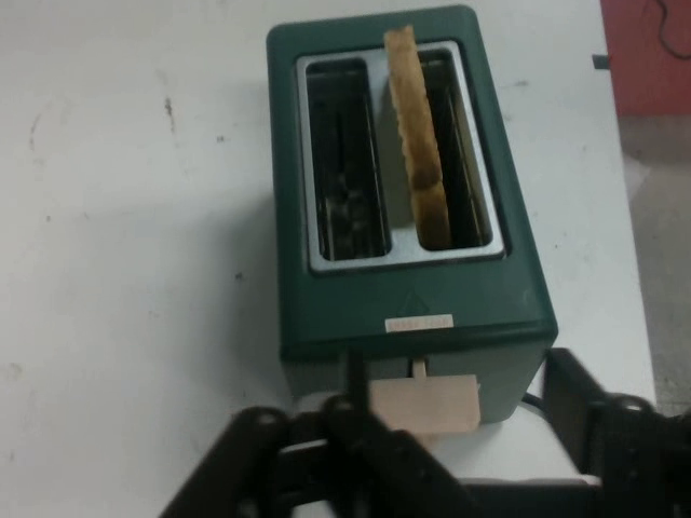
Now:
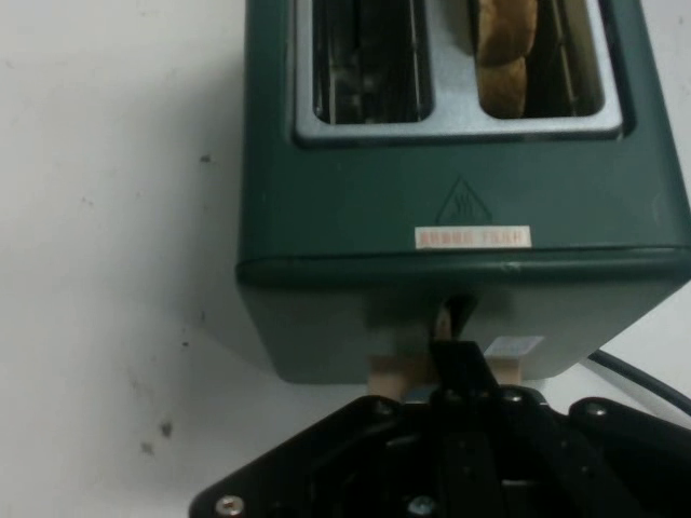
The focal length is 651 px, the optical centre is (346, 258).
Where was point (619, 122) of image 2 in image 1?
[502, 249]
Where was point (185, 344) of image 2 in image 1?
[232, 415]
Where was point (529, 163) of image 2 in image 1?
[450, 277]
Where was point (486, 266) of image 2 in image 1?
[428, 339]
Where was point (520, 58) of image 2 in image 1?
[442, 215]
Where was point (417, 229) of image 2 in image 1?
[386, 320]
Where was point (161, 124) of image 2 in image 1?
[204, 253]
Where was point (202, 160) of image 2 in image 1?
[236, 277]
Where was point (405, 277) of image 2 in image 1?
[381, 350]
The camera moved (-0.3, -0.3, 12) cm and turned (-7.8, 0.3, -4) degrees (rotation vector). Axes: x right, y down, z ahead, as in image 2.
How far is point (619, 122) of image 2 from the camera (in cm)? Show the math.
Match in image 1: (502, 249)
Lens distortion: small
Corrected for the turn = (502, 249) rotated by (7.8, -0.3, 4) degrees = (503, 171)
Parallax in x = 503 - 619 = -116 px
Pixels from centre = 503 - 346 = 157 px
Depth = (focal length · move right - pixels from centre · move ahead) / parallax = (651 · (-0.3) - 157 · 12) / (-116) = (-195.3 - 1884) / (-116) = -2079.3 / (-116) = 17.9 cm
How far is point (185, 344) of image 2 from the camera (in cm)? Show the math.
Match in image 1: (232, 415)
Lens distortion: small
Corrected for the turn = (232, 415) rotated by (7.8, -0.3, 4) degrees = (224, 316)
Parallax in x = 224 - 185 = 39 px
Pixels from centre = 224 - 346 = -122 px
Depth = (focal length · move right - pixels from centre · move ahead) / parallax = (651 · (-0.3) - (-122) · 12) / 39 = (-195.3 - (-1464)) / 39 = 1268.7 / 39 = 32.5 cm
